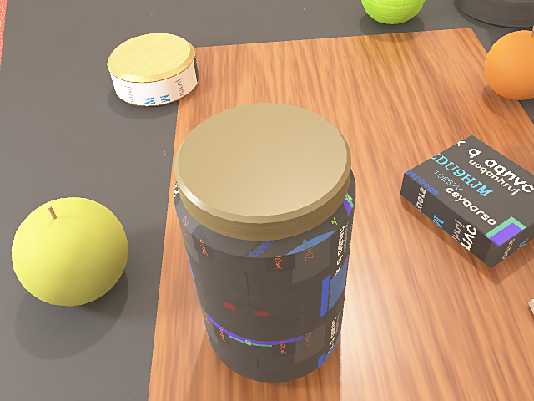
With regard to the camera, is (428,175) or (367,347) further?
(428,175)

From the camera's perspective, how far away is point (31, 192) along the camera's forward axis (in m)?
0.432

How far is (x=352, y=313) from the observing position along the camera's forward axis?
1.114ft

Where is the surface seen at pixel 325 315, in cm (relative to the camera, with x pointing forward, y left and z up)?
(27.1, -3.0, -5.9)

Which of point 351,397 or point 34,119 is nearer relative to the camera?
point 351,397

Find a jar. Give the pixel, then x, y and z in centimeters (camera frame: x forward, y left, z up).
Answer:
(268, 235), at (21.3, -0.1, -1.4)

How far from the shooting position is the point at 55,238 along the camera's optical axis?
0.312 m

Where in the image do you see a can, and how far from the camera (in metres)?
(153, 69), 0.486 metres

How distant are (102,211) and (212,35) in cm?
32.6

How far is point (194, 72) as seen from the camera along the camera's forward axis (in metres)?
0.511

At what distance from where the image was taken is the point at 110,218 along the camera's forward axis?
339 mm

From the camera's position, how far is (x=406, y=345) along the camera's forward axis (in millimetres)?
323

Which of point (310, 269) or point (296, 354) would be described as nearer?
point (310, 269)

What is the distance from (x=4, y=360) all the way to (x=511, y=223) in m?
0.341

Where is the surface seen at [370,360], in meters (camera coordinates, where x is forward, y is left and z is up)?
(0.317, -0.062, -0.097)

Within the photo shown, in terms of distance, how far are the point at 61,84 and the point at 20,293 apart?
258mm

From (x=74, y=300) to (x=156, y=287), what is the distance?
5.6 centimetres

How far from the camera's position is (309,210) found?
0.210 metres

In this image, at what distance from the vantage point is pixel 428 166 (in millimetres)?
395
